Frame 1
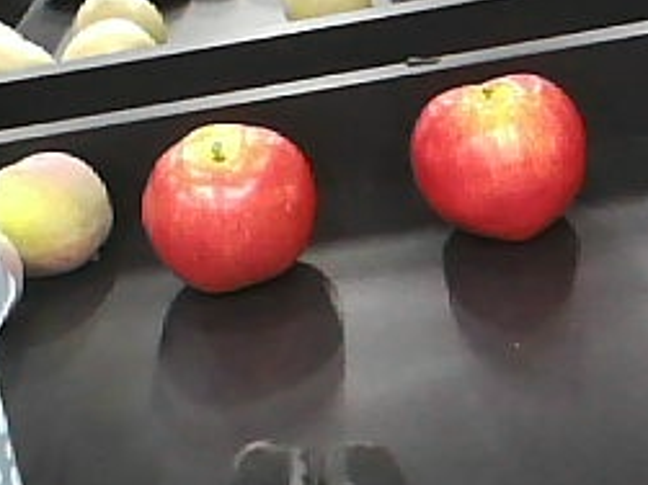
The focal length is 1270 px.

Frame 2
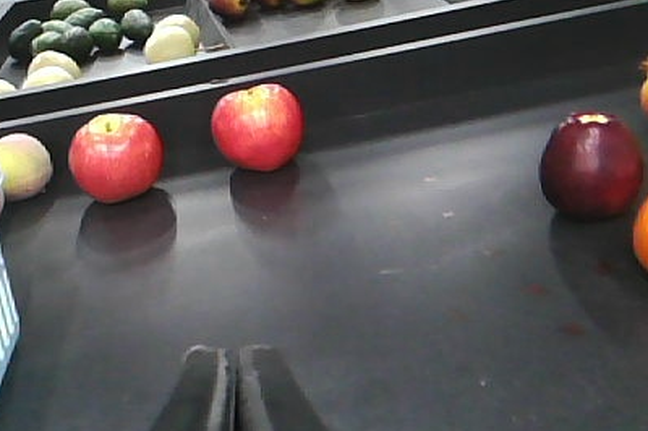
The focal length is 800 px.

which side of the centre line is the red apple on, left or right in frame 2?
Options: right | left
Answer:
left
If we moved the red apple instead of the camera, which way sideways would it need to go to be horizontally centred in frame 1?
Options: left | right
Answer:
left
